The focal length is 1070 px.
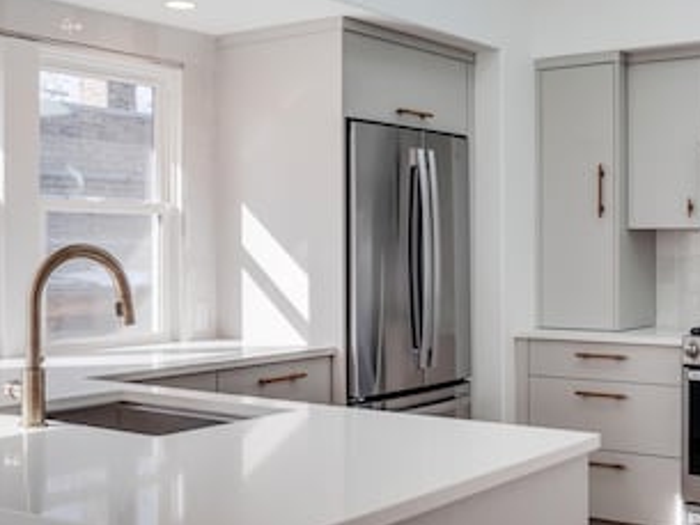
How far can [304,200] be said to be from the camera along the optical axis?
4.06 meters

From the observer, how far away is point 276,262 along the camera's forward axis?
416 cm

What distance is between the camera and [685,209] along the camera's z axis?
4.36 meters

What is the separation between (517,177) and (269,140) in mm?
1131

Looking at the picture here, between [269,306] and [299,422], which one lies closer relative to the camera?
[299,422]

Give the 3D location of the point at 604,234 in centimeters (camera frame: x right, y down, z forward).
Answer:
(109, -12, 450)

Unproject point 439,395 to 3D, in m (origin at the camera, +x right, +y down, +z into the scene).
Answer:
(0.37, 0.55, 4.41)

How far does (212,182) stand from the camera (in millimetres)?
4383

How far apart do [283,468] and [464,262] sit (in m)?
2.82

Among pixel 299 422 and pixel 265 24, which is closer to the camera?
pixel 299 422

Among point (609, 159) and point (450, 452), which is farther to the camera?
point (609, 159)

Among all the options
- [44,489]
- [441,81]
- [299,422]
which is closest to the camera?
[44,489]

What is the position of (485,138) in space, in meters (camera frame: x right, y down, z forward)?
(0.58, -0.53, 4.57)

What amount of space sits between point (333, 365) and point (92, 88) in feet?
4.39

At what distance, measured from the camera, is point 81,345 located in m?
3.94

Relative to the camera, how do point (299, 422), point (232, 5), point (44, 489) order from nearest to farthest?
point (44, 489) → point (299, 422) → point (232, 5)

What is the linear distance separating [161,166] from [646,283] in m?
2.15

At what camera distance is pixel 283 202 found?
13.6ft

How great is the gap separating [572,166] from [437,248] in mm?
772

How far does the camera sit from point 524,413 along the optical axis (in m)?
4.59

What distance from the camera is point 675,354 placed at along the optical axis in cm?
414

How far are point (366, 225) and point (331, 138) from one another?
35 cm

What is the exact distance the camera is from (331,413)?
2381mm
